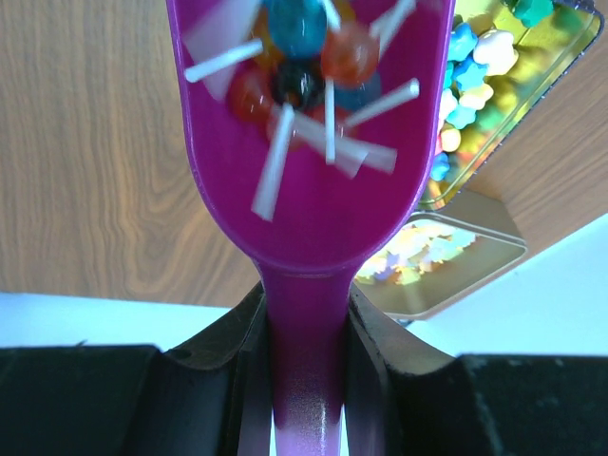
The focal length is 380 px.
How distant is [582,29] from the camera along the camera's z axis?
0.212 metres

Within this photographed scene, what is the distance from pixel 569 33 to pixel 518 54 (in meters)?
0.034

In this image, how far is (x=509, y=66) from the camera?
0.251m

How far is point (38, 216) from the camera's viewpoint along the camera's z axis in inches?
13.12

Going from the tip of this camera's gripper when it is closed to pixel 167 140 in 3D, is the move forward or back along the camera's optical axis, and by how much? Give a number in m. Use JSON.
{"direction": "forward", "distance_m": 0.138}

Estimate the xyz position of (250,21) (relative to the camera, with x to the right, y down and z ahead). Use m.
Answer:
(-0.014, -0.047, 0.083)

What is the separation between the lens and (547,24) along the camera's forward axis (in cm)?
23.1

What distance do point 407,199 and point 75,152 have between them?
0.941 ft

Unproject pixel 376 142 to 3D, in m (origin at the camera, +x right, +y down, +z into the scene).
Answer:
(0.016, -0.022, 0.092)

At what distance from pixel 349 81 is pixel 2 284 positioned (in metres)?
0.491

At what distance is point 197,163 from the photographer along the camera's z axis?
0.087 metres

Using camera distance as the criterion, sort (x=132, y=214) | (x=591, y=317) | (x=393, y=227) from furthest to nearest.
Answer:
1. (x=591, y=317)
2. (x=132, y=214)
3. (x=393, y=227)

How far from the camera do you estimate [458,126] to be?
29.3 centimetres

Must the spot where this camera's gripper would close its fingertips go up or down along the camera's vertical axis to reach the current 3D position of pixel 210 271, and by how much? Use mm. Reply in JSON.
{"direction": "down", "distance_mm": 28}

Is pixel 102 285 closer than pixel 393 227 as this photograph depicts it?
No

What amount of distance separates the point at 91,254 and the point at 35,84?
202mm

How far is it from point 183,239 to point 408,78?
0.353m

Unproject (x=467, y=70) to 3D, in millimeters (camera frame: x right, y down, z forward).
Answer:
(106, -111, 251)

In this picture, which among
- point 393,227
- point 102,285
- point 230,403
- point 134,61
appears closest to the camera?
point 230,403

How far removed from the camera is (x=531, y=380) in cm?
3.2

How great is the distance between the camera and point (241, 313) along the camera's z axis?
0.100m

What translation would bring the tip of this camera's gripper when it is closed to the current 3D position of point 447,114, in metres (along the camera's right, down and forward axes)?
(0.105, -0.109, 0.133)

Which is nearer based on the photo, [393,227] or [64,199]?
[393,227]

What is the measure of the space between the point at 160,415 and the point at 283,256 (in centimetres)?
5.4

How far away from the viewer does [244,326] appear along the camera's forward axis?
0.297ft

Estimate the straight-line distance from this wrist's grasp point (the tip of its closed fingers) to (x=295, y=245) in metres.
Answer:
0.059

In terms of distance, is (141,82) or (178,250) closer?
(141,82)
